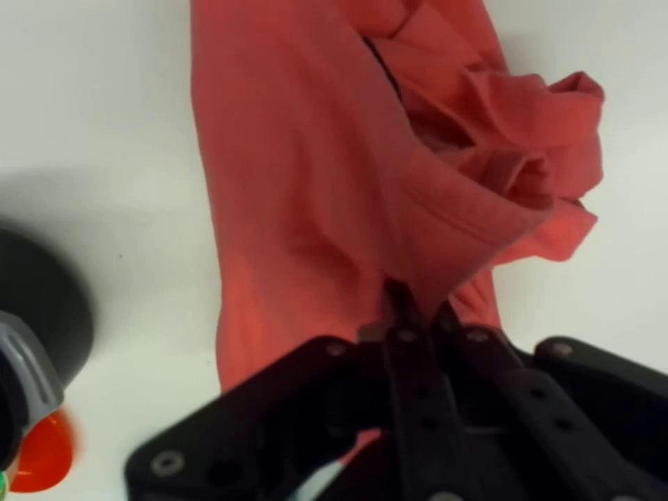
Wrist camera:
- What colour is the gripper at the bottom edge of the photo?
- Black
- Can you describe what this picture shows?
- A black robotic gripper is over a crumpled red cloth on a white surface, with a dark rounded object and a shiny orange-red item partly visible at the left.
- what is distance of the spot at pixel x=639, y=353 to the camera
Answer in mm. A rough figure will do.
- Approximately 297 mm
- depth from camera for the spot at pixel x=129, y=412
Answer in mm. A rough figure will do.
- Approximately 336 mm
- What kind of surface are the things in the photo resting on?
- A plain white surface
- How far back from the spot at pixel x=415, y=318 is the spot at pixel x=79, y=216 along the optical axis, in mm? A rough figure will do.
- Approximately 138 mm
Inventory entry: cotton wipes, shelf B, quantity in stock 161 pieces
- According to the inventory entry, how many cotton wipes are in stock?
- 161 pieces
